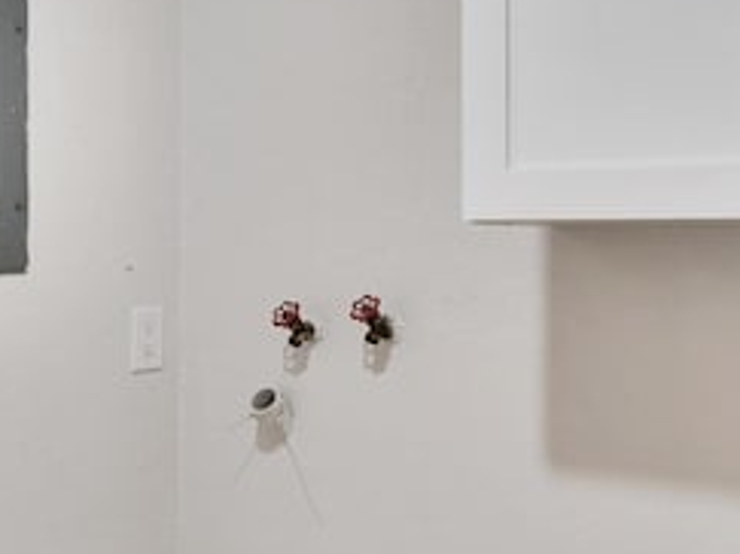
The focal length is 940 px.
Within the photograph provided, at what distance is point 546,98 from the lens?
1.17 metres

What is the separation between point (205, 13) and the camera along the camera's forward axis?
75.0 inches

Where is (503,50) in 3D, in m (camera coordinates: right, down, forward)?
(0.18, -0.30, 1.20)

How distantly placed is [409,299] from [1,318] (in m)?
0.68

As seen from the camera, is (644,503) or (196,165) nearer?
(644,503)

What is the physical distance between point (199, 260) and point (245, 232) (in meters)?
0.13

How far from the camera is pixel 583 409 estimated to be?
58.0 inches

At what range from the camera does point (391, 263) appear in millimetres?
1665

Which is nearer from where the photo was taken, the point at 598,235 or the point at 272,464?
the point at 598,235

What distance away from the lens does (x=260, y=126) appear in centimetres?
183

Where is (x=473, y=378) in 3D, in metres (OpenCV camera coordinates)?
(0.18, 0.17, 1.58)

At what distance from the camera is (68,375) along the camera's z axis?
5.77ft

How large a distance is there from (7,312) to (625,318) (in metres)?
1.03

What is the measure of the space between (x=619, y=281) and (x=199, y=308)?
2.89 ft

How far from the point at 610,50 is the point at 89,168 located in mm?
1047

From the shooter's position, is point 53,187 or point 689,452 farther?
point 53,187

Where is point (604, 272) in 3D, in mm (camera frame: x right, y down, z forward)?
(374, -8, 1447)

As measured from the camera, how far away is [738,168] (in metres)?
1.02

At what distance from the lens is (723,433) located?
1346 mm

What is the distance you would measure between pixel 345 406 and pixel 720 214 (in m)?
0.88

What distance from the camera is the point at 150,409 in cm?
191
